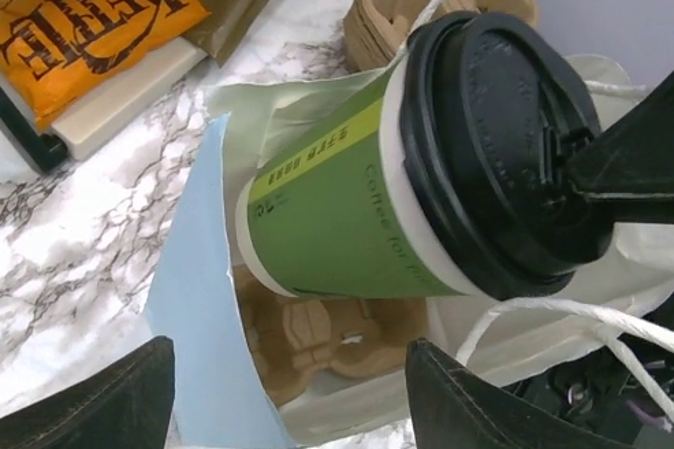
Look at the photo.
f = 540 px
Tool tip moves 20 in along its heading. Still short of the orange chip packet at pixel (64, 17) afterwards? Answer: no
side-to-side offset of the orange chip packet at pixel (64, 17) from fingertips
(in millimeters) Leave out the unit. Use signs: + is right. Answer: -169
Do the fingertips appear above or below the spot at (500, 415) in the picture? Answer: above
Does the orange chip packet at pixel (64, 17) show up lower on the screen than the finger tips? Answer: no
